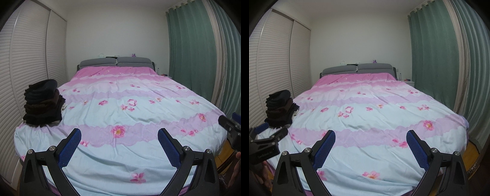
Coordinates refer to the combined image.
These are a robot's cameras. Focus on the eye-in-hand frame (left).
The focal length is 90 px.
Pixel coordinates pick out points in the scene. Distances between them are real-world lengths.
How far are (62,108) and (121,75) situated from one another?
1.085 meters

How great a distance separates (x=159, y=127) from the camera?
17.86 inches

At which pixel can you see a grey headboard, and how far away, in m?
(116, 62), 2.116 m

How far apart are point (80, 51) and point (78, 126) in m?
2.435

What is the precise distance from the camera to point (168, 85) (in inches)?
38.18

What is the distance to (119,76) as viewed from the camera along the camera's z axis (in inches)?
52.76

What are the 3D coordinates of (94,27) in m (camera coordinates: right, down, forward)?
(-0.703, -2.082, 1.861)

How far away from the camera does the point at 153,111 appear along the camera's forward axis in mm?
558

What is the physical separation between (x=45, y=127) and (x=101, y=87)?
2.020ft

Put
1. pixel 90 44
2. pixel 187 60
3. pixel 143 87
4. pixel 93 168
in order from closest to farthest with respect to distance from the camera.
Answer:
pixel 93 168
pixel 143 87
pixel 187 60
pixel 90 44

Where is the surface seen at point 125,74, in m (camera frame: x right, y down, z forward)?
(0.091, -0.467, 1.486)

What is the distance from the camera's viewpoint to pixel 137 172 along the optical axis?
218 mm

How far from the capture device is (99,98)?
2.313ft

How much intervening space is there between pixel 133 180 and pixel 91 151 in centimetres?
19.8

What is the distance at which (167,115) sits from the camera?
20.67 inches

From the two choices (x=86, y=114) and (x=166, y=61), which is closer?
(x=86, y=114)

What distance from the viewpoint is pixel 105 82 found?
3.423 feet

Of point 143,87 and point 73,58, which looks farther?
point 73,58
